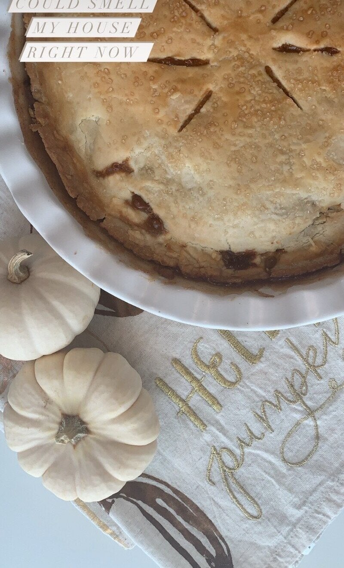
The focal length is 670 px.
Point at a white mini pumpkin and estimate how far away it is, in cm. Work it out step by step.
Location: (81, 422)
Edges: (19, 373), (141, 472)
Size in the image = √((141 − 19)² + (472 − 373)²) = 157 px
Actual size ≈ 9.2 cm
Distance = focal length × actual size / size in the image = 670 × 9.2 / 157 = 39.3 cm
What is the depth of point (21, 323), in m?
0.385
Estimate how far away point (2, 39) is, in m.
0.342
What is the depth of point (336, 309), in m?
0.352
